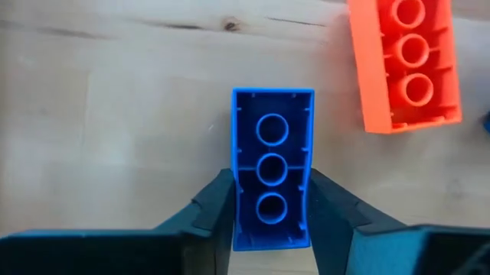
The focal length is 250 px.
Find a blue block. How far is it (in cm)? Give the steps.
Pixel: (271, 110)
Endpoints: (272, 88), (272, 249)
Apparent size = 249 - 88 = 161 px
Actual size ≈ 6.4 cm
Distance = focal length × actual size / apparent size = 250 × 6.4 / 161 = 9.9 cm
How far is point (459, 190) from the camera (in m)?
0.126
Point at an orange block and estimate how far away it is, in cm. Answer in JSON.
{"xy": [402, 27], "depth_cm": 9.9}
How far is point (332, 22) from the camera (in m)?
0.117
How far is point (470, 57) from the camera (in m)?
0.122
